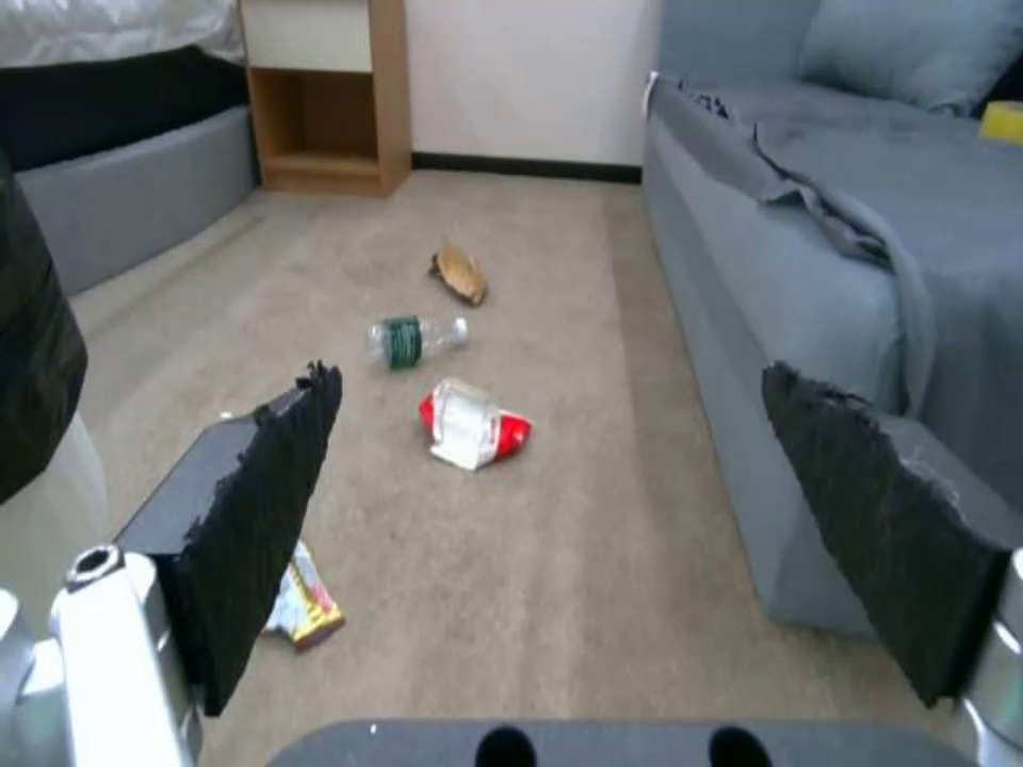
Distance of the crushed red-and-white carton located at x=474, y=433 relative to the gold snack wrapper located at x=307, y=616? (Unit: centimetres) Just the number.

28.2

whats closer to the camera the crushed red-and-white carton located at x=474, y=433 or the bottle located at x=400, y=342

crushed red-and-white carton

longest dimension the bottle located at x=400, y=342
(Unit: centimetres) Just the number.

17.3

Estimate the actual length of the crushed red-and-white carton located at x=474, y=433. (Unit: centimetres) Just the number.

13.7

